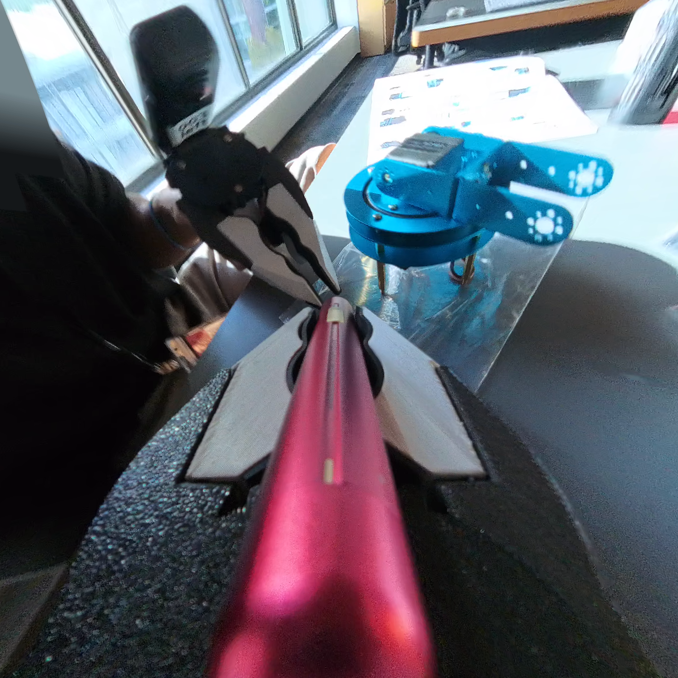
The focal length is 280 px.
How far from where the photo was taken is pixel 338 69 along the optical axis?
331.0cm

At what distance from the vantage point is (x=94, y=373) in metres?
0.278

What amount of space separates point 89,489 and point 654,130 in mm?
742

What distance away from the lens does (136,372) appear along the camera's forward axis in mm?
326

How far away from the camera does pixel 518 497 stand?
0.193ft

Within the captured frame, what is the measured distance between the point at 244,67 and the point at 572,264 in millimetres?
3109

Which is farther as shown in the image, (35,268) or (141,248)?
(141,248)

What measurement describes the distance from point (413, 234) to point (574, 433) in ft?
0.506

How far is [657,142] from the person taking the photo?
12.61 inches

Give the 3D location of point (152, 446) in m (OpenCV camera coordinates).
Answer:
(-0.045, 0.026, 0.069)

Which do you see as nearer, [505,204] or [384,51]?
[505,204]

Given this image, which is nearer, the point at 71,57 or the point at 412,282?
the point at 412,282

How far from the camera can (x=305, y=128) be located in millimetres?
2669

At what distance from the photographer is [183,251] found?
353 mm

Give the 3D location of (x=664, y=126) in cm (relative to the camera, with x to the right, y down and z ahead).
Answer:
(38.4, -25.1, 33.6)

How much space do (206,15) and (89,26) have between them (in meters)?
1.023

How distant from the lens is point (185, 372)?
299 mm
